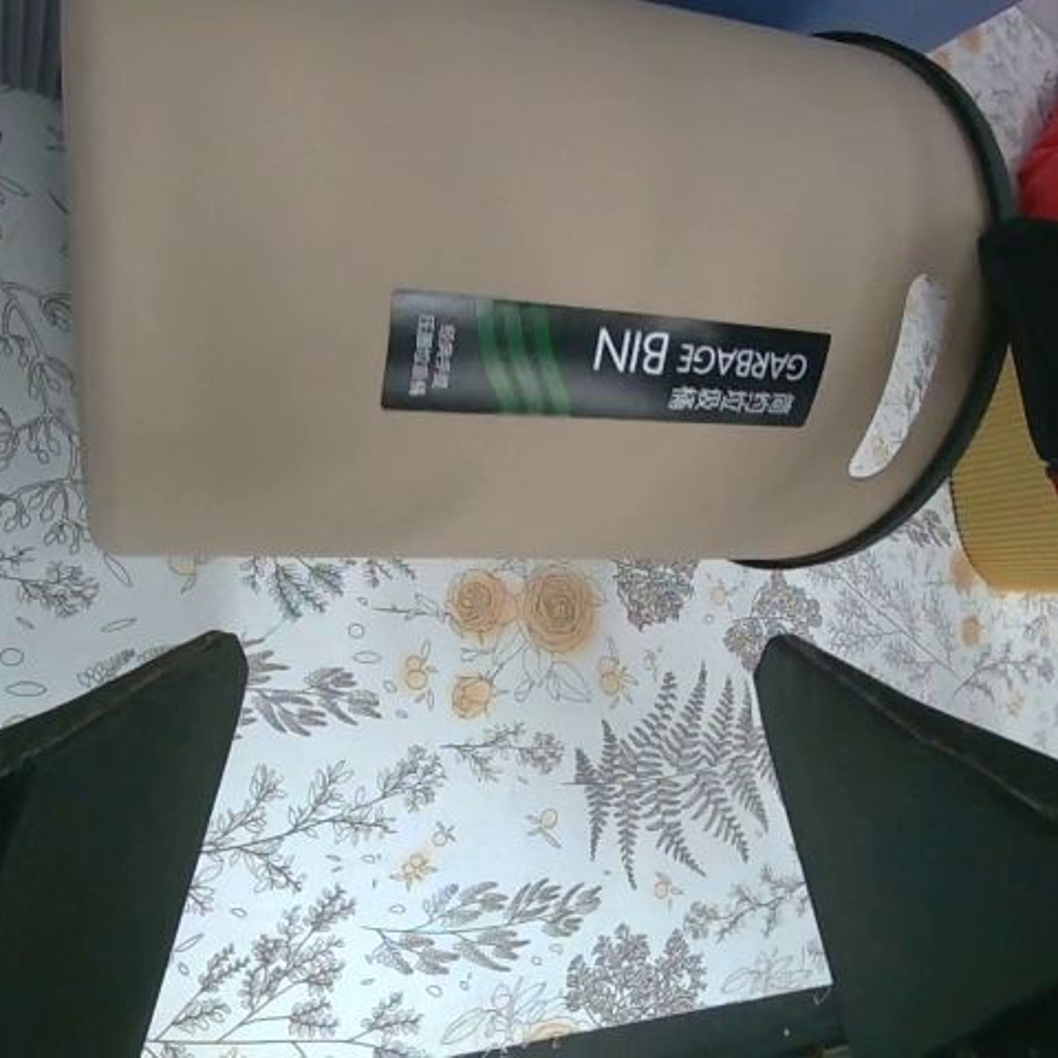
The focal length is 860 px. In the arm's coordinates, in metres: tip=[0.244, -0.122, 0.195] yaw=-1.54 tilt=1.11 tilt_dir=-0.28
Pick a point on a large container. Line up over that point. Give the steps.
Large container: at (448, 276)
Spot straight below the gripper: (230, 654)
Gap right in the picture ~ 0.002 m
Gap up in the picture ~ 0.079 m
Picture right, in the arm's axes = (cos(yaw), sin(yaw)) = (cos(-1.54), sin(-1.54)) = (0.031, -1.000)
Picture up, in the arm's axes = (-sin(yaw), cos(yaw)) = (1.000, 0.031)
Move = gap right * picture right + gap up * picture up = 0.002 * (0.031, -1.000) + 0.079 * (1.000, 0.031) = (0.079, 0.000) m
Target = tip + move = (0.244, -0.122) + (0.079, 0.000) = (0.323, -0.122) m
Distance to move = sqrt(0.079**2 + 0.000**2) = 0.079 m
Lined up already (within 0.02 m)? 0.079 >= 0.02, so no
